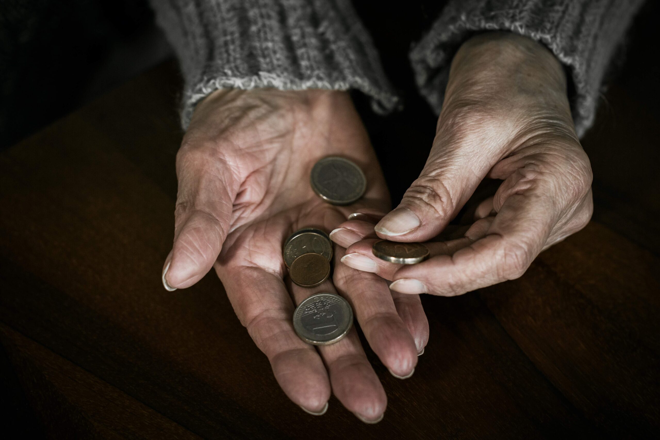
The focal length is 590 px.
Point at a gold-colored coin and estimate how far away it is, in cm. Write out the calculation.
Location: (400, 252)
Endpoints: (371, 249), (428, 254)
Size in pixels = √((428 - 371)² + (254 - 249)²) = 57 px
True size ≈ 2.1 cm
Depth = focal length · true size / size in pixels = 590 · 2.1 / 57 = 21.7 cm
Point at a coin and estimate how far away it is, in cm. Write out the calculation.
Location: (323, 319)
Endpoints: (293, 326), (352, 311)
Size in pixels = √((352 - 293)² + (326 - 311)²) = 61 px
True size ≈ 2.4 cm
Depth = focal length · true size / size in pixels = 590 · 2.4 / 61 = 23.2 cm
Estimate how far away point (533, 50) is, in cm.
27.7
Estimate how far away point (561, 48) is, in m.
0.278
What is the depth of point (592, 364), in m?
0.242
